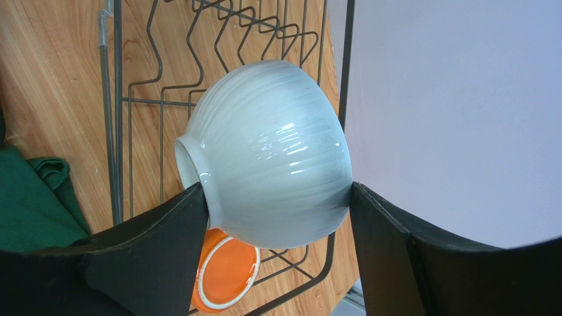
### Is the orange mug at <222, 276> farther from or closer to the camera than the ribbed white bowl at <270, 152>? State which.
farther

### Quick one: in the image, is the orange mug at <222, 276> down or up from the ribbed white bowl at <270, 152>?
down

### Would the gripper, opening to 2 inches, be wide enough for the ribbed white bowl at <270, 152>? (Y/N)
N

